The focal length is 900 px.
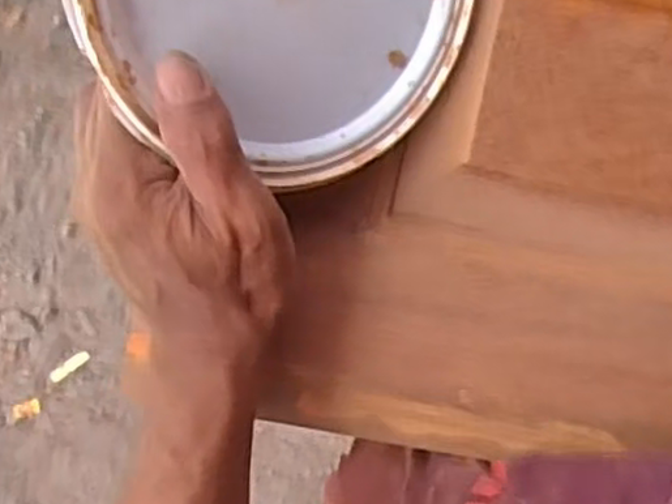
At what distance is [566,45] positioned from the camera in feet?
1.30

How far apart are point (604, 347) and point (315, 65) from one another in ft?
0.63

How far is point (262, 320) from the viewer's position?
36.1 cm

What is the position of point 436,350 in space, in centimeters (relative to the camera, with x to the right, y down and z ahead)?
(4.7, 4.5, 42.7)

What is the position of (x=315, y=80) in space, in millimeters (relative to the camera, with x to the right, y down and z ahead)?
(-9, -72, 370)

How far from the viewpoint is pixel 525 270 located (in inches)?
16.53

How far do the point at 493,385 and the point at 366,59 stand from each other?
165 mm

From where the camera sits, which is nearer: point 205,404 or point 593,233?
point 205,404

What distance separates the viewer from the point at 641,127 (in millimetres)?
407

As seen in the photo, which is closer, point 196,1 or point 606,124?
point 196,1

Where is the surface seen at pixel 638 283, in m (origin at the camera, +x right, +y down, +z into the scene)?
(0.143, 0.015, 0.424)

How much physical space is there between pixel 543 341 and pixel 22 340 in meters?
0.98

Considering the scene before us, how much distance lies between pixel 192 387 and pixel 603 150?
21.0 centimetres

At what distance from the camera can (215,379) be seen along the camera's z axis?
361 millimetres

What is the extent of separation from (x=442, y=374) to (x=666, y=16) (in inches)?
7.65

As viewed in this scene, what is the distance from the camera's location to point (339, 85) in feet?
1.24

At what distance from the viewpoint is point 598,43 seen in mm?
397

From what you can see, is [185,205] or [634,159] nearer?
[185,205]

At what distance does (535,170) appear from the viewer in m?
0.41

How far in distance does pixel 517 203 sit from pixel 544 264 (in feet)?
0.10

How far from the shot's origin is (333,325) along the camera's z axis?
0.42m
